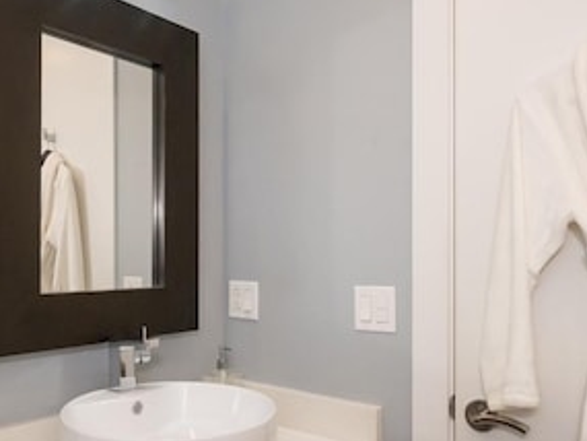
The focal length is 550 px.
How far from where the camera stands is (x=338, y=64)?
1.48m

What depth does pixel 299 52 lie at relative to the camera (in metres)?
1.56

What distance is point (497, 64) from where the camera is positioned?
1.25 metres

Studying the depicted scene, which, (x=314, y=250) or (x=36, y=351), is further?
(x=314, y=250)

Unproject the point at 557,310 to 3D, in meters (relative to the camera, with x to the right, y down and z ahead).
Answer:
(0.53, 0.19, 1.14)

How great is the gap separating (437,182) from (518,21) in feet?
1.16

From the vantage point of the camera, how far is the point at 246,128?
1.66m

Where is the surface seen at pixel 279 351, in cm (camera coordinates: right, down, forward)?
(-4, 37, 151)

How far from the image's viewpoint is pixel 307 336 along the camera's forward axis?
1455 millimetres

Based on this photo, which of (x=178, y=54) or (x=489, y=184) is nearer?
(x=489, y=184)

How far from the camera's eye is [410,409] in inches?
50.2

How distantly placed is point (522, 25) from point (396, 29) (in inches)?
11.2

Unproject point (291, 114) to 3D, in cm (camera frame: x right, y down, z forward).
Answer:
(-1, -28, 155)

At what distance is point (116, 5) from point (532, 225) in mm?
1084

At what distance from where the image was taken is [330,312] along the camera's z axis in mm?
1421

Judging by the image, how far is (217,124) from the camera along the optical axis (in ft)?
5.56

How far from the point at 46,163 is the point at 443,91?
0.90m

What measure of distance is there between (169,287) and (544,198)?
917 mm

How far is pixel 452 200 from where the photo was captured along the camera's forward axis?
1264mm

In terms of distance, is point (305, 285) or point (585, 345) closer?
point (585, 345)

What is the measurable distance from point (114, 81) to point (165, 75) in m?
0.15
